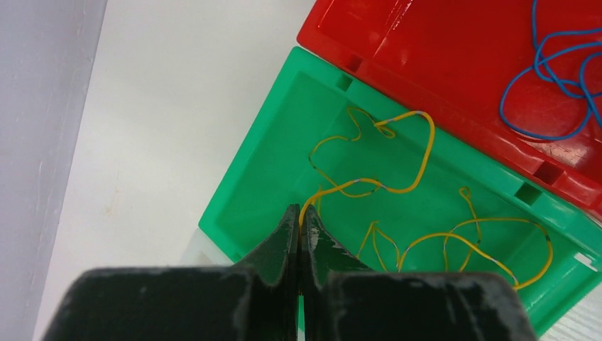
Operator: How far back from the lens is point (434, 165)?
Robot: Point (434, 165) sits 7.9 in from the camera.
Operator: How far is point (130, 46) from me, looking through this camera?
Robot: The distance from the camera to point (130, 46) is 13.0 in.
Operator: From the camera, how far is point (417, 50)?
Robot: From the lens, point (417, 50) is about 7.9 in away.
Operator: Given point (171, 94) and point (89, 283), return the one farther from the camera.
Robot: Looking at point (171, 94) and point (89, 283), the one further back is point (171, 94).
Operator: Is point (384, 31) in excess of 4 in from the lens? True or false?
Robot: true
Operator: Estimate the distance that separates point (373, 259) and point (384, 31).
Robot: Point (384, 31) lies at a distance from point (373, 259) of about 6.2 in.
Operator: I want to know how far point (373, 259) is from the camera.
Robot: The camera's distance to point (373, 259) comes out to 8.7 in.
